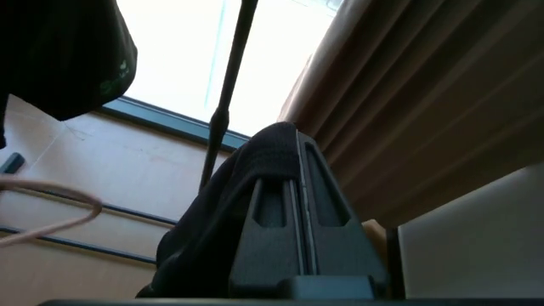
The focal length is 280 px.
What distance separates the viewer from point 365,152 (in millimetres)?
888

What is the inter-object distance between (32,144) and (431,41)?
1397mm

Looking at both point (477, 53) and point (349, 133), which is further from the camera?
point (349, 133)

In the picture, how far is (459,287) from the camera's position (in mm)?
840

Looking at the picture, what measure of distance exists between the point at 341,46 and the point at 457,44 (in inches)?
9.67

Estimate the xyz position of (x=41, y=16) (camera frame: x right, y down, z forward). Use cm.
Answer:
(-39.3, -23.3, 46.6)

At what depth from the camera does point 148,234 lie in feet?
3.459

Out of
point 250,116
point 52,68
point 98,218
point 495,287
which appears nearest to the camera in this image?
point 52,68

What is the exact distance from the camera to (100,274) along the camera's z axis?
0.937m

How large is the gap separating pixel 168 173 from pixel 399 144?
92.3 centimetres

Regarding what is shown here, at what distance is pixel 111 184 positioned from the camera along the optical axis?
3.582ft

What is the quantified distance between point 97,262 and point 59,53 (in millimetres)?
746

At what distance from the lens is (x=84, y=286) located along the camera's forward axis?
2.978ft

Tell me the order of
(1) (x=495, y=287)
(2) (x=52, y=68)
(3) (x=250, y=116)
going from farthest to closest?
(3) (x=250, y=116) → (1) (x=495, y=287) → (2) (x=52, y=68)

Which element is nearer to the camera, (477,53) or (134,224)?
(477,53)

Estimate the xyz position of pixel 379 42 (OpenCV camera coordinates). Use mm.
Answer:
(236, -237, 587)

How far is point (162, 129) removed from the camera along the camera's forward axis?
130.5 cm

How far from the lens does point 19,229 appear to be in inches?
36.49

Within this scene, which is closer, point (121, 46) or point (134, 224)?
point (121, 46)

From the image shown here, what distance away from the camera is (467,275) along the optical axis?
2.709ft

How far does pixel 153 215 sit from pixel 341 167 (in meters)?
0.751

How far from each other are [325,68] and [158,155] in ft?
2.855

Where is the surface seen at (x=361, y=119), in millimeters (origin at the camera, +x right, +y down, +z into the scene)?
(260, -92, 774)
